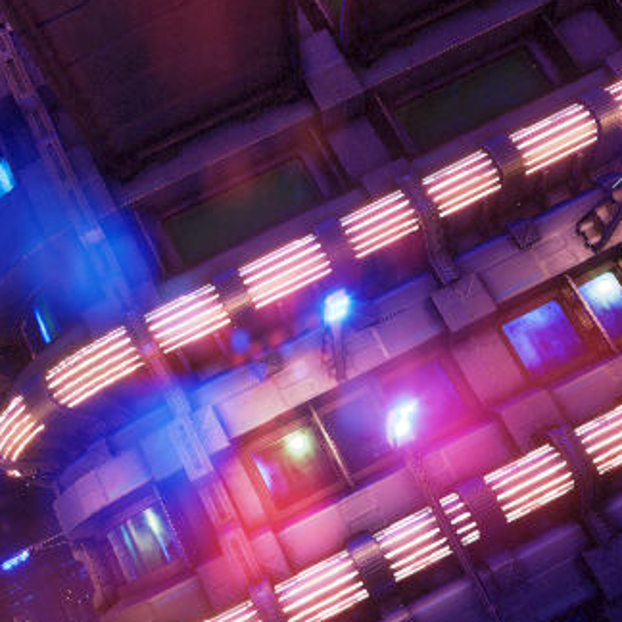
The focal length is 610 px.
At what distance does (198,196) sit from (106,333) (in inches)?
129

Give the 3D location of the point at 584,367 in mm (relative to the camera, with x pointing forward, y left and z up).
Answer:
(10755, -4633, -1011)

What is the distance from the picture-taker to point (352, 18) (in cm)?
1131

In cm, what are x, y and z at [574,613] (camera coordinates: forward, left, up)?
(983, -423, -491)

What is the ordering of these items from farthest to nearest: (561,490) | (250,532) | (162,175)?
(162,175)
(250,532)
(561,490)

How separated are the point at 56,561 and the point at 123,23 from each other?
3658 cm

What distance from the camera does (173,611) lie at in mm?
9393

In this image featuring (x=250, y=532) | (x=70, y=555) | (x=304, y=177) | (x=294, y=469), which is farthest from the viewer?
(x=70, y=555)

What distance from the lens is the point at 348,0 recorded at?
10881 millimetres

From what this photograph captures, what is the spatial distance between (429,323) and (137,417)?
17.2ft

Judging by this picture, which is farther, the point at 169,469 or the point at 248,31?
the point at 248,31

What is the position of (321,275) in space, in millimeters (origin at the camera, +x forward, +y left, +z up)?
(10169, -140, 545)

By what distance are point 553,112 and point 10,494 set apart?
113ft

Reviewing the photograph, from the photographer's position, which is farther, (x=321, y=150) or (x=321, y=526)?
(x=321, y=150)

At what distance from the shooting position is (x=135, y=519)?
1071cm

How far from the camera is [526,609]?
368 inches

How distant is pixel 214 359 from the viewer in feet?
34.6

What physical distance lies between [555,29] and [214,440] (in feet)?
32.8

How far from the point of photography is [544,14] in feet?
41.0

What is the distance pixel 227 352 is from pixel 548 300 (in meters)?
5.80

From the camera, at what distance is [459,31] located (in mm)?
12235

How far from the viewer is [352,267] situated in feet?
33.7

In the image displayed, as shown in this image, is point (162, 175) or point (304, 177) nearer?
point (162, 175)
